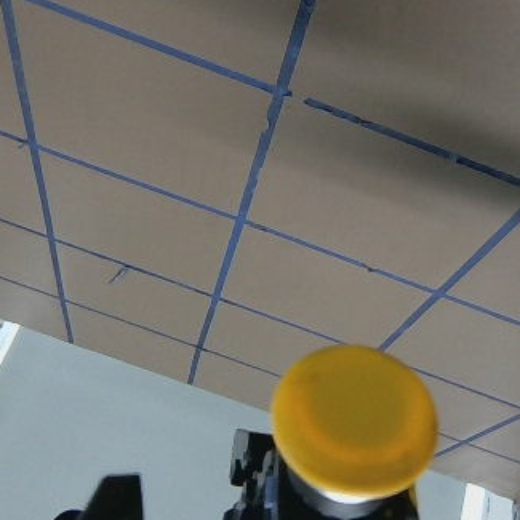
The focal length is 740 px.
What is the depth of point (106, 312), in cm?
121.6
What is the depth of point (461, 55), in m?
0.529
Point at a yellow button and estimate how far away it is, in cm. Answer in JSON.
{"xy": [354, 412], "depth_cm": 17.7}
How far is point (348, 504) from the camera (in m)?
0.195
